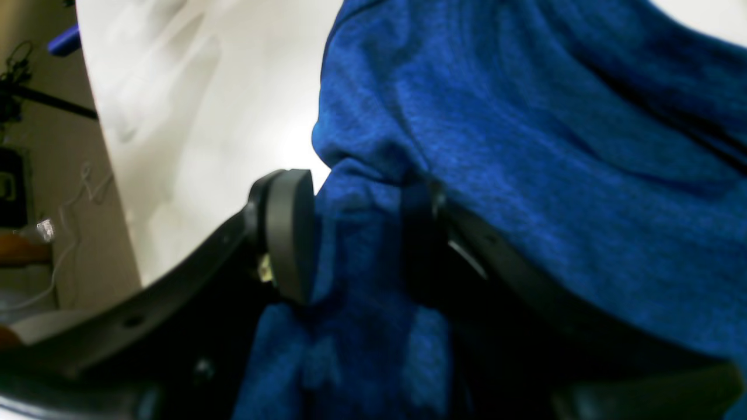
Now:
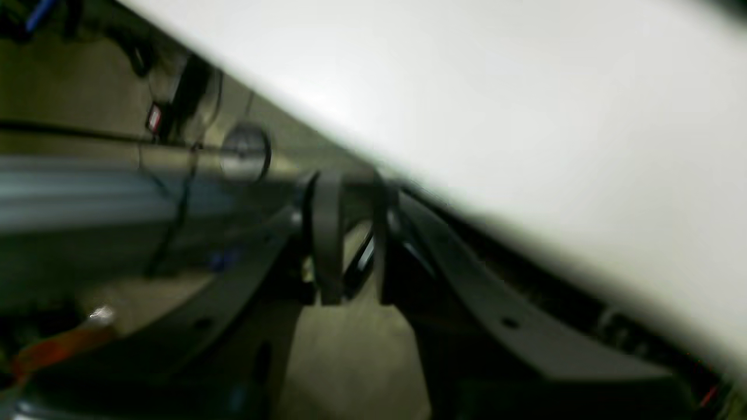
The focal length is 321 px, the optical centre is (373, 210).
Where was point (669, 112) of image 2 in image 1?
out of view
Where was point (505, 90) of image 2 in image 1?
out of view
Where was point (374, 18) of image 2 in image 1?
out of view
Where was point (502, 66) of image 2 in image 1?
out of view
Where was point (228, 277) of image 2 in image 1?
on the gripper
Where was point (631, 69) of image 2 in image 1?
out of view
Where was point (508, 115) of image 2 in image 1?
out of view
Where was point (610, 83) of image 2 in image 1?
out of view
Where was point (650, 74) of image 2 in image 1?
out of view
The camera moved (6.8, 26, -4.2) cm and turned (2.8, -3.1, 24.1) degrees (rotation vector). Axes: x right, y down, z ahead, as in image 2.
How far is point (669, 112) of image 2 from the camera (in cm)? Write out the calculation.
Same point in image 1: out of view, so can't triangulate
Depth: about 10.6 cm
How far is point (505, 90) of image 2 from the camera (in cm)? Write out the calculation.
Same point in image 1: out of view, so can't triangulate
Depth: about 12.3 cm
